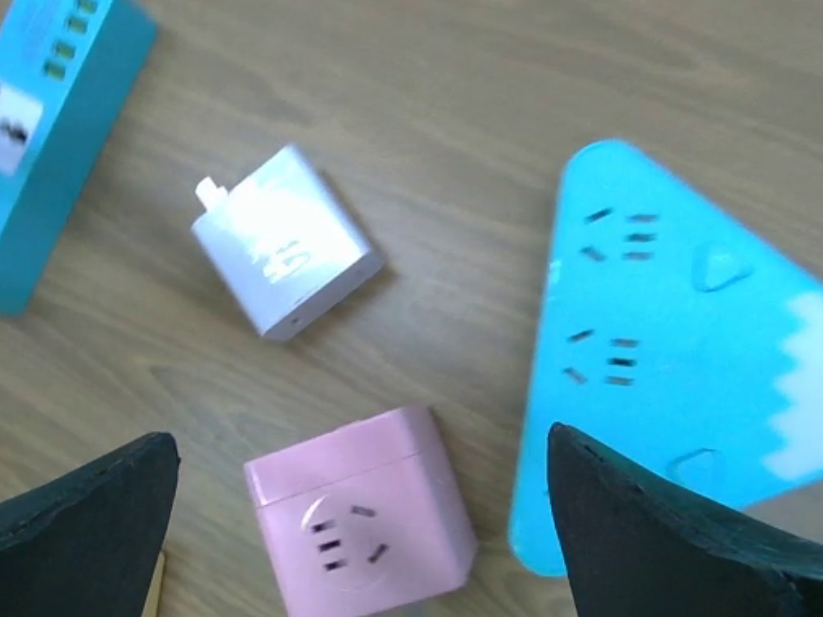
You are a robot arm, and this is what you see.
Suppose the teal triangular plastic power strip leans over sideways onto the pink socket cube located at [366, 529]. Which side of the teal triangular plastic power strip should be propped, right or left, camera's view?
left
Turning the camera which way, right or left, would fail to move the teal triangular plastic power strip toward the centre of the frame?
left
